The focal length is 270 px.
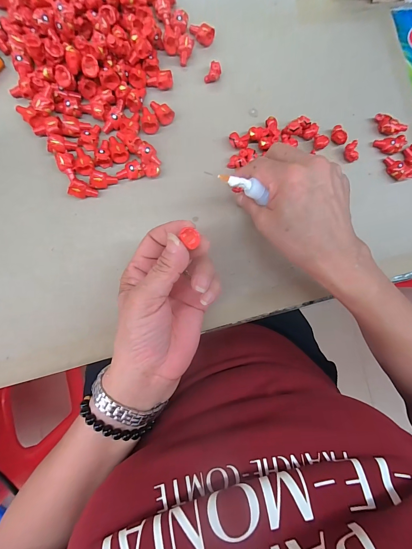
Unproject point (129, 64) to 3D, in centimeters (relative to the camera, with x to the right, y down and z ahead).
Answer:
(-7.6, -21.0, 27.4)

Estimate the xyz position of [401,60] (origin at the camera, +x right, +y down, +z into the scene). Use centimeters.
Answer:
(23.7, -26.1, 33.4)

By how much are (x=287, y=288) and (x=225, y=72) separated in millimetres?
245

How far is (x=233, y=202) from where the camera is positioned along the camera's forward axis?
285 millimetres

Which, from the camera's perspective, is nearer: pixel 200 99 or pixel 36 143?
pixel 36 143

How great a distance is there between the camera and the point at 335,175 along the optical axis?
0.222 metres

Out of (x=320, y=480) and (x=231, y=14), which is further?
(x=231, y=14)

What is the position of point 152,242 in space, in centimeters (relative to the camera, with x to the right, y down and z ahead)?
(-4.5, -2.6, 23.0)

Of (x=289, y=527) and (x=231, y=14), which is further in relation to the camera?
(x=231, y=14)

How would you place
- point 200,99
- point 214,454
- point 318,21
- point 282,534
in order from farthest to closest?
point 318,21, point 200,99, point 214,454, point 282,534

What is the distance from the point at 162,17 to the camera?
288mm

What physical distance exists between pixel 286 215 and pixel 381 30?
31.2cm

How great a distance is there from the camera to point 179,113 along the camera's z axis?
28.9cm

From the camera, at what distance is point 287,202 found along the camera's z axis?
0.714 feet

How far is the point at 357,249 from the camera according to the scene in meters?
0.227

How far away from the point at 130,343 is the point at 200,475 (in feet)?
0.333

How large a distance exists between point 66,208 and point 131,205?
61 mm

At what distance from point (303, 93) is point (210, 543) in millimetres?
407

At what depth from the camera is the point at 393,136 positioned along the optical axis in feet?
1.039

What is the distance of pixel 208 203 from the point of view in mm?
288

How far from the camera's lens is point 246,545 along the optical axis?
157 mm

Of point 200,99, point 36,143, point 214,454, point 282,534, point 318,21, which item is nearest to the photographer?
point 282,534

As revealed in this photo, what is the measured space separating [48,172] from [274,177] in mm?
211
